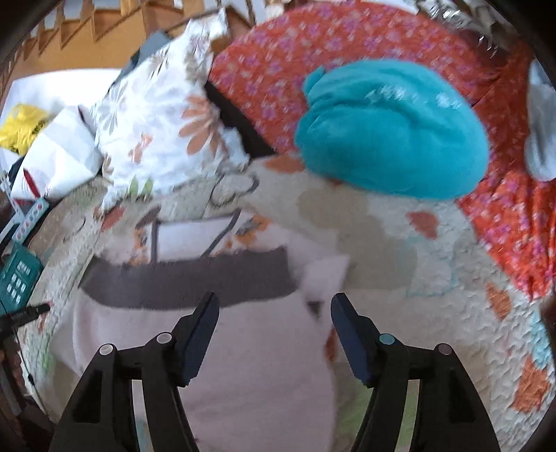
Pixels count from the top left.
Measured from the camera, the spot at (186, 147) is 395mm away.
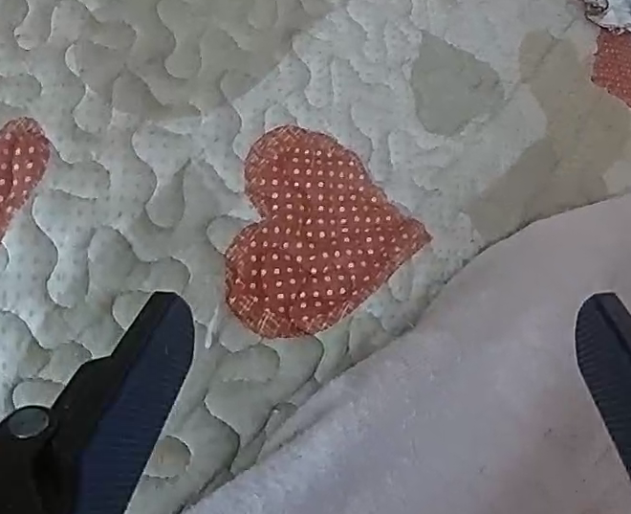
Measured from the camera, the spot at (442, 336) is 239mm away.
